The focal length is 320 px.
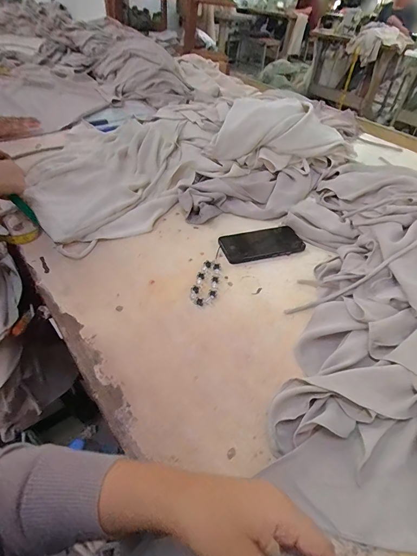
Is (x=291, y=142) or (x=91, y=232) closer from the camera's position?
(x=91, y=232)

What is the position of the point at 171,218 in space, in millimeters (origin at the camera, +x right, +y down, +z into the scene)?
(-80, -130, 683)

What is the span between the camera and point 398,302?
48.0 cm

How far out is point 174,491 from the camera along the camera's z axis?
0.781ft

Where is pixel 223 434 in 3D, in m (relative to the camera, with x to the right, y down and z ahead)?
(0.018, 0.186, 0.375)

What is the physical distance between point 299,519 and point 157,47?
1.714m

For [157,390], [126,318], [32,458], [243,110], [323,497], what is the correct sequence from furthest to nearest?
[243,110] → [126,318] → [157,390] → [323,497] → [32,458]

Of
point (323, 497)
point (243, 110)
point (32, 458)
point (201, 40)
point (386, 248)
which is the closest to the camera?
point (32, 458)

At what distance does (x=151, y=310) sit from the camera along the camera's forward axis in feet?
1.653

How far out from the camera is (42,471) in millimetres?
272

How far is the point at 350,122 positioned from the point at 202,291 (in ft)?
3.059

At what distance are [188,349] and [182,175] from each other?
18.37 inches

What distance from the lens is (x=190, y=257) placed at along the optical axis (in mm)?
599

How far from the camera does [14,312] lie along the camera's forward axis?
1.861 feet

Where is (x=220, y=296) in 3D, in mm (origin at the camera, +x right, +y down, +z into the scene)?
(20, 30, 528)

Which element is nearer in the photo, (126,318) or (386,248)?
(126,318)

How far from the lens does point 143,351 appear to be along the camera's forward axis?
1.472 ft

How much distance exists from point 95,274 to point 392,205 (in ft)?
1.888

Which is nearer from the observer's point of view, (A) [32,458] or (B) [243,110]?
(A) [32,458]

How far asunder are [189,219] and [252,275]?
19.4cm

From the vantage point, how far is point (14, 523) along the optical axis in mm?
246

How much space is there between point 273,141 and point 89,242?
50.0 centimetres
